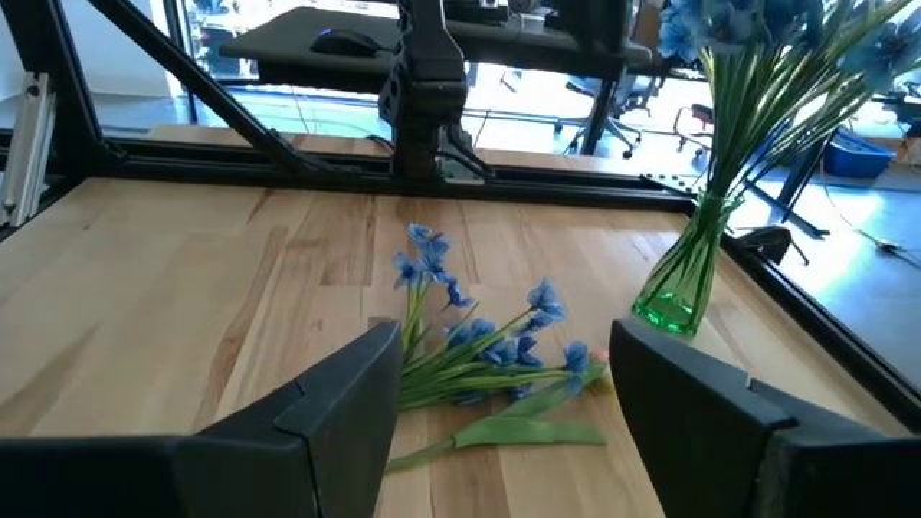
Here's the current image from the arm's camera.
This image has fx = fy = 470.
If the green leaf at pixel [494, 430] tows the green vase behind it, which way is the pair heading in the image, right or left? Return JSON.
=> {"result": "left"}
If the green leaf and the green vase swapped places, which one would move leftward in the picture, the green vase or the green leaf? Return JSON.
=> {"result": "the green vase"}
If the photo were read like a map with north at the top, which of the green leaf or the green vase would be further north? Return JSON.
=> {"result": "the green vase"}
